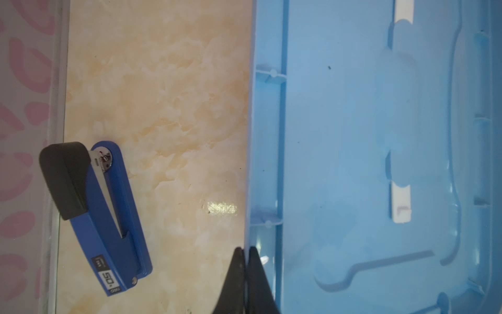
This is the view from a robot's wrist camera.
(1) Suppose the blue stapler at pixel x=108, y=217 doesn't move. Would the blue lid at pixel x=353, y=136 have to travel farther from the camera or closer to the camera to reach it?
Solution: Farther
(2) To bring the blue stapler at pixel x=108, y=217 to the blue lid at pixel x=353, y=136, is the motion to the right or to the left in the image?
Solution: Right
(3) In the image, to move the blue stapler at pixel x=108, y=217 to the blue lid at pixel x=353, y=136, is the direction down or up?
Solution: Up
